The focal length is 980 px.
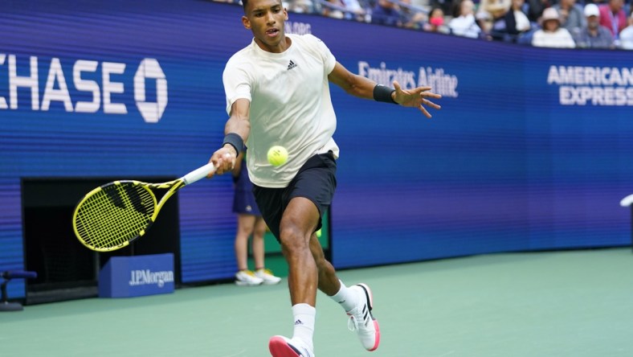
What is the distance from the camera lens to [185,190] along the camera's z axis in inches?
437

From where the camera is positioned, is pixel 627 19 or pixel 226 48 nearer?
pixel 226 48

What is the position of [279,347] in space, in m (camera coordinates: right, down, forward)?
(-0.17, 0.80, 4.66)

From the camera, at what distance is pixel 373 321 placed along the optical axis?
5980 mm

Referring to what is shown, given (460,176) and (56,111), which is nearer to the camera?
(56,111)

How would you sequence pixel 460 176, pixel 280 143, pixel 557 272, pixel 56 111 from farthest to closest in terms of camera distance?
pixel 460 176
pixel 557 272
pixel 56 111
pixel 280 143

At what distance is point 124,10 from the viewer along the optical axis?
10406mm

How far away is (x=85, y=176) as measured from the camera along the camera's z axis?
33.0 ft

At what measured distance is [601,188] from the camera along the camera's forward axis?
612 inches

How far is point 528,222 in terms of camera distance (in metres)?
15.2

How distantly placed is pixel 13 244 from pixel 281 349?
5656mm

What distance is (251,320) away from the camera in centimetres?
805

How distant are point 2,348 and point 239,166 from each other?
4844 mm

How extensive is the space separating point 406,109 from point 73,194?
197 inches

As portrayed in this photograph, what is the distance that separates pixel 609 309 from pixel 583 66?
8.44 m

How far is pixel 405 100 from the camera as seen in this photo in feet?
19.0

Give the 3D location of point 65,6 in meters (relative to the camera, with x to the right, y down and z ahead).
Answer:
(-2.53, -1.73, 9.93)

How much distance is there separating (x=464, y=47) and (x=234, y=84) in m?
9.55

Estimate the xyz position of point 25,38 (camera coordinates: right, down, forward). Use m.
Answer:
(-2.84, -1.36, 9.60)

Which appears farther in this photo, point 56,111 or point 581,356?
point 56,111

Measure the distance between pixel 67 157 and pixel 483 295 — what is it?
434 cm

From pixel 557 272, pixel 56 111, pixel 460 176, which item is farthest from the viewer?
pixel 460 176

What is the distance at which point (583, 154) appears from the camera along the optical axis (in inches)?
607
